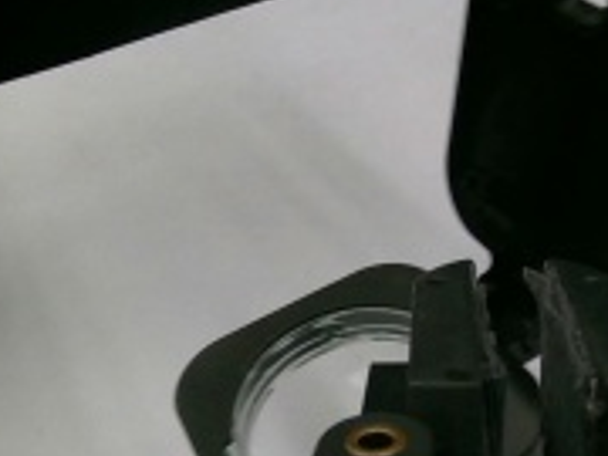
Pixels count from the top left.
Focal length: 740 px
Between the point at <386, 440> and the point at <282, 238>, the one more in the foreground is the point at <386, 440>.
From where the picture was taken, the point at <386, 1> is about 52.5cm away.
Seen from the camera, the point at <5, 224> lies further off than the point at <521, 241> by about 22.1cm.
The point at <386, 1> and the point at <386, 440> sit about 49.5cm from each other.
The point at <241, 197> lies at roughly 37.8cm from the camera.
